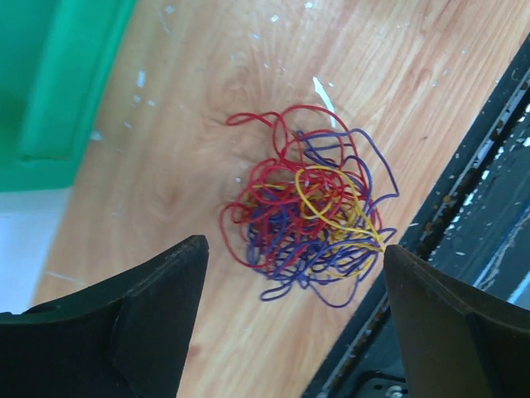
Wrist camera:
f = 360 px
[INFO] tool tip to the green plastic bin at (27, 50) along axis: 3.2 inches
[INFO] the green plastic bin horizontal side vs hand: Left
